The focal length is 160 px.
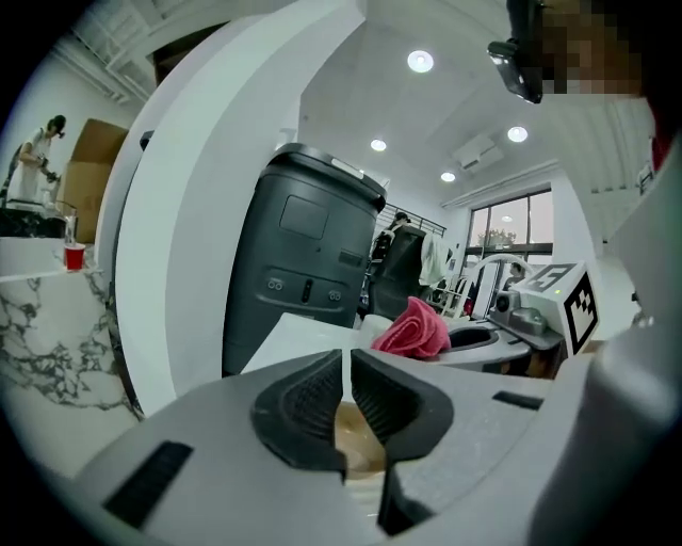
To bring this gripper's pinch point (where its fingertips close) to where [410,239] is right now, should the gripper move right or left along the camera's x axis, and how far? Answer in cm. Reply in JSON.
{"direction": "right", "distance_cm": 39.8}

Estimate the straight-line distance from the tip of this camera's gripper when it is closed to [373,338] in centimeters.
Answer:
25.1

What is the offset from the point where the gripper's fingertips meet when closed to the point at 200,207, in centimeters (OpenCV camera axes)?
(-29.1, -18.2, 13.9)

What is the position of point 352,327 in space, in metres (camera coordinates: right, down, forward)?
(0.049, 0.274, 0.752)

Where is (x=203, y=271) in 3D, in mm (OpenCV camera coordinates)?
(-327, 0, 309)

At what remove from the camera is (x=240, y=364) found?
0.51 m

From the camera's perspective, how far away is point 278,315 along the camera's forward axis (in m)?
0.56

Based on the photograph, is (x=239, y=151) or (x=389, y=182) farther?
(x=389, y=182)

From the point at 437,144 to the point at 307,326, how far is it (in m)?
6.64

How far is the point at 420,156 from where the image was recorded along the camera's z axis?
4853mm

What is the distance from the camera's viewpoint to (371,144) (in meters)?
4.88

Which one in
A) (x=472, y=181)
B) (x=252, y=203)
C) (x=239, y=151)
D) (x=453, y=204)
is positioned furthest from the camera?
(x=453, y=204)

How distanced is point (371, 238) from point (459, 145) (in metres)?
6.24

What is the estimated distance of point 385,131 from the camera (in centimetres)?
425.5

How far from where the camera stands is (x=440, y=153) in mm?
4396

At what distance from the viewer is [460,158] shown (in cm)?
420.6

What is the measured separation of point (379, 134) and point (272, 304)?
6327mm

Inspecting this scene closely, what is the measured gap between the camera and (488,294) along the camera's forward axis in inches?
172.06

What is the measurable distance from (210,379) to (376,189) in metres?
0.93

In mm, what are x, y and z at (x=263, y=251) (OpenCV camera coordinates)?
(-269, -70, 518)

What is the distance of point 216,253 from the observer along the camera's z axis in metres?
0.35

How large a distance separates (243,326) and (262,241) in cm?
31.5

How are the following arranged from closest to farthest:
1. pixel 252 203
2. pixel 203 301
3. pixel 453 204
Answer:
pixel 203 301 < pixel 252 203 < pixel 453 204

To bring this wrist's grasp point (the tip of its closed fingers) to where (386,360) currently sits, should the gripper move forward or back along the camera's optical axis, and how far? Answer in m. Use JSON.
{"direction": "back", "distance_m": 0.022}

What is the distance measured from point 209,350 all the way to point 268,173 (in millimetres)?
638

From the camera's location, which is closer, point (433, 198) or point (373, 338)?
point (373, 338)

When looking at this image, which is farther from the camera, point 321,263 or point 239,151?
point 321,263
